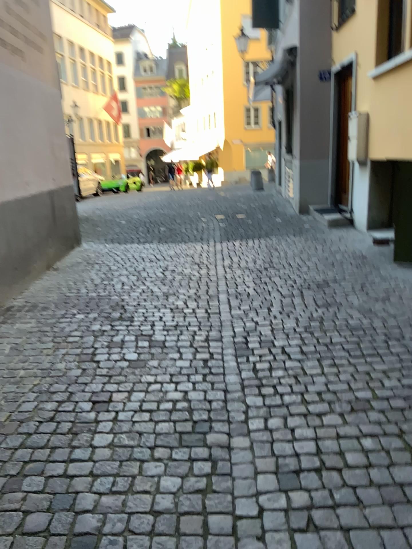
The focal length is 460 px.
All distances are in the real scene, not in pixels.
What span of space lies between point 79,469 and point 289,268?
3199 millimetres

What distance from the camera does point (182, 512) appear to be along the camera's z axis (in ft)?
5.44

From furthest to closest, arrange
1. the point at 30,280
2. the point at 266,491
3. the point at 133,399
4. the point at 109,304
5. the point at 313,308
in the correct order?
the point at 30,280
the point at 109,304
the point at 313,308
the point at 133,399
the point at 266,491

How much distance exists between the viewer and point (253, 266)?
15.9 feet

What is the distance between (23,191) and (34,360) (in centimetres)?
248

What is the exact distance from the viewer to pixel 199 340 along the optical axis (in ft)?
10.2

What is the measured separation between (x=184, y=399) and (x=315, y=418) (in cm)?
68

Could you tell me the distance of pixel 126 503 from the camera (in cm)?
171

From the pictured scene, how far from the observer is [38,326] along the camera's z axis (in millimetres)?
3477

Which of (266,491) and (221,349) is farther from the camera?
(221,349)

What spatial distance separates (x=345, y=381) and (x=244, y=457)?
783 mm

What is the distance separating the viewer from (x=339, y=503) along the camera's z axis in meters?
1.64

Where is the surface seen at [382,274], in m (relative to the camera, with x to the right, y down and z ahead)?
(1.62, 0.06, 4.16)

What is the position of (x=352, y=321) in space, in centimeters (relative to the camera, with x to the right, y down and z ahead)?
(103, 37, 319)

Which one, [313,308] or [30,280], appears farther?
[30,280]

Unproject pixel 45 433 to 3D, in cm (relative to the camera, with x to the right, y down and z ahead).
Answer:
(-76, 78, 215)

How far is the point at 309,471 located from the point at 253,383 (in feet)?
2.43

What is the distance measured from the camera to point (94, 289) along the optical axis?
432cm

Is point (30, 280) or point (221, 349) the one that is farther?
point (30, 280)

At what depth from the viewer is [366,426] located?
80.4 inches

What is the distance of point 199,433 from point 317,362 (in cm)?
91

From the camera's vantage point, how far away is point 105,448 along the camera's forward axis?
2035 millimetres

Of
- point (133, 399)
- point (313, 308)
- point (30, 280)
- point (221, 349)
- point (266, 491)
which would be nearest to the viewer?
point (266, 491)
